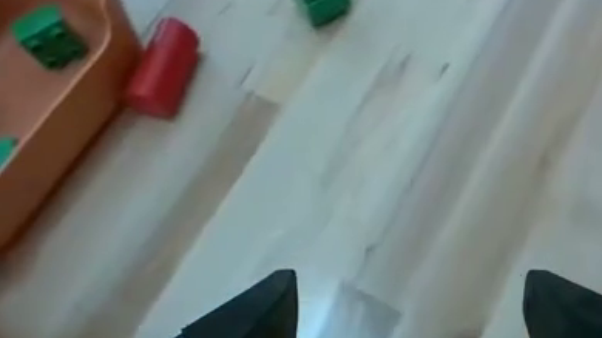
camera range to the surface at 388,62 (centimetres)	34.4
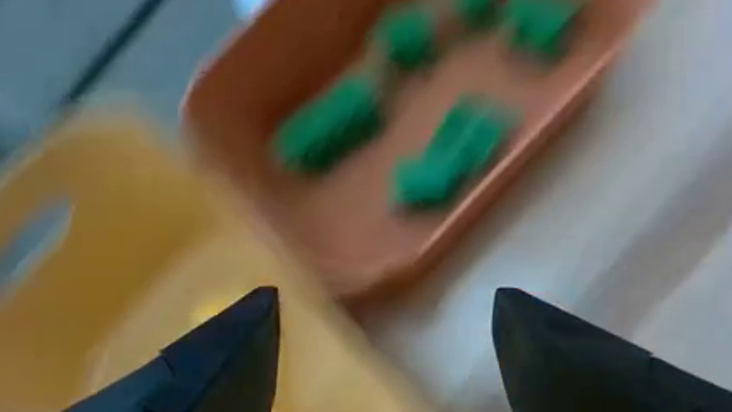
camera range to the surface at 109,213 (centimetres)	26.5
